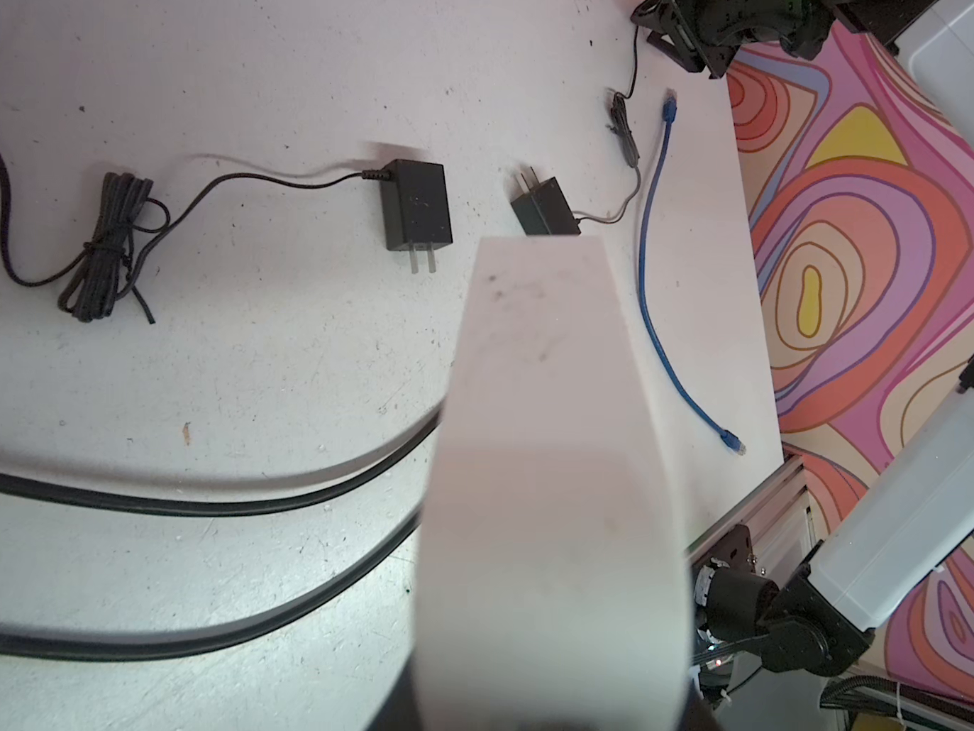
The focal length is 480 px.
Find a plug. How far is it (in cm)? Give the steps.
Pixel: (415, 202)
Edge pixels: (384, 219), (449, 212)
Size in the image = √((449 - 384)² + (219 - 212)²) = 65 px
Physical size ≈ 4.0 cm
Distance = focal length · physical size / size in the image = 480 · 4.0 / 65 = 29.5 cm
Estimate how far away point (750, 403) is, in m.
0.62
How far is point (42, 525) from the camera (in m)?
0.19
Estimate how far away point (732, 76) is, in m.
0.74
